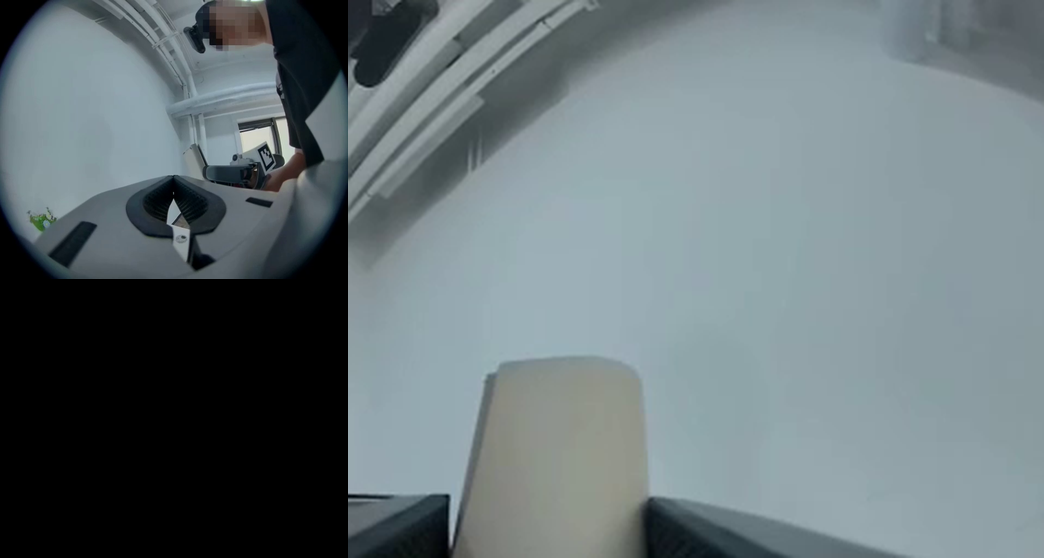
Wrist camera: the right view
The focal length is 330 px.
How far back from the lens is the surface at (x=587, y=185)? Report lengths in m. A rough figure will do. 0.99 m.
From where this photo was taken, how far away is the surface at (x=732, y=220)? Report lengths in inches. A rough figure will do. 33 in.
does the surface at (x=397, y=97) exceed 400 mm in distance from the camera Yep.
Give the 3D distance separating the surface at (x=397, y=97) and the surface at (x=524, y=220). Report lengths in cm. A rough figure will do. 81 cm.
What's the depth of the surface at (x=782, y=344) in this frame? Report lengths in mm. 699 mm.
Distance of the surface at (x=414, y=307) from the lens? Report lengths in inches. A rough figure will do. 41 in.
